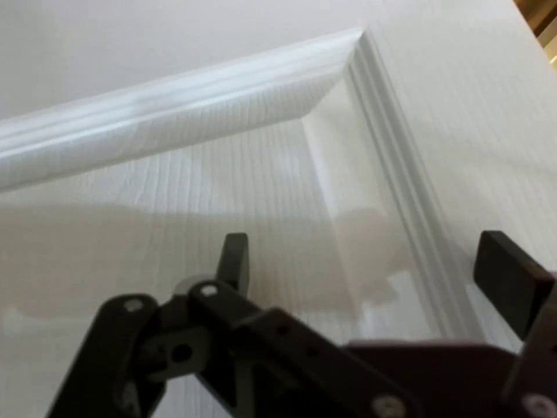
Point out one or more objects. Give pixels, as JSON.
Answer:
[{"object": "white panel", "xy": [190, 175]}]

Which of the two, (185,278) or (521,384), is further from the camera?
(185,278)

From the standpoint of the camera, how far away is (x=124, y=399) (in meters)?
0.081

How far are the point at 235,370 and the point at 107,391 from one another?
2.8 centimetres

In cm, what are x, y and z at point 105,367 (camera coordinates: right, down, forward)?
(-3.5, 3.2, 8.7)

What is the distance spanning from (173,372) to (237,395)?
24 millimetres

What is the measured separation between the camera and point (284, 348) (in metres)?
0.086

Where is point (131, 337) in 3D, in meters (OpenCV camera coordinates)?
(-0.033, 0.029, 0.096)

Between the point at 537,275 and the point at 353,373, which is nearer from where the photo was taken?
the point at 353,373

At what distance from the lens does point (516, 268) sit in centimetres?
13.4

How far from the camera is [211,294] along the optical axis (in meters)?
0.113

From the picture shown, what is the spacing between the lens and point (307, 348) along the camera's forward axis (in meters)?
0.086

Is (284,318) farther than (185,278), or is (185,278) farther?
(185,278)

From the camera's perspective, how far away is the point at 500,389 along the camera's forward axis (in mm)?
81

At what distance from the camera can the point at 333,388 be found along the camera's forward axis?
73 millimetres

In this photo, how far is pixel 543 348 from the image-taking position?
85 millimetres

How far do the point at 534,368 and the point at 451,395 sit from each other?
0.051 ft

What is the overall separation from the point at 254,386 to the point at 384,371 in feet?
0.098
